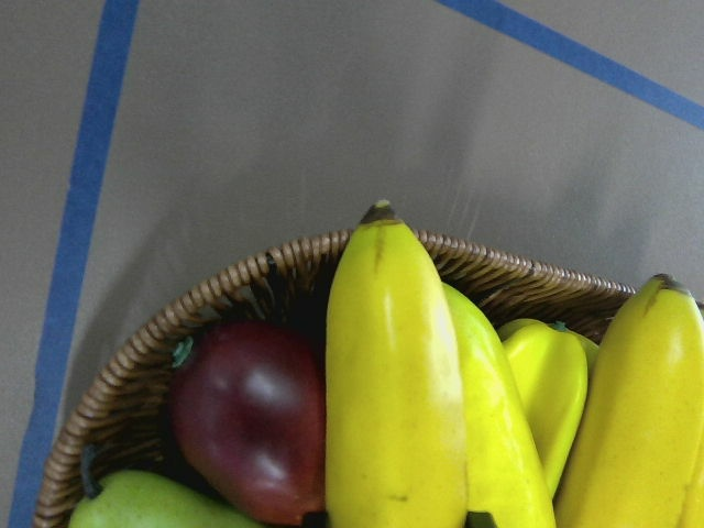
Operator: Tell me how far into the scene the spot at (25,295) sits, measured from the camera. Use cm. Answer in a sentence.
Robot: Seen from the camera, the spot at (25,295) lies at a depth of 18.1 centimetres.
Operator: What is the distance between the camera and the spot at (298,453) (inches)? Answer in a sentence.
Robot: The z-distance from the camera to the spot at (298,453) is 6.3 inches.
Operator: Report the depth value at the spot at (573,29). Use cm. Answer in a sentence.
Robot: The z-distance from the camera to the spot at (573,29) is 22.6 centimetres.
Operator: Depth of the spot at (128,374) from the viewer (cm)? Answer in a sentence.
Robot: The range from the camera to the spot at (128,374) is 15.9 centimetres.
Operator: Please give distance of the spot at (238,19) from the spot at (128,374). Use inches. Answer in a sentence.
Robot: The estimated distance from the spot at (128,374) to the spot at (238,19) is 5.0 inches.
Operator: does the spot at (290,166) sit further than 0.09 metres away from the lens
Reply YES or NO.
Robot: YES
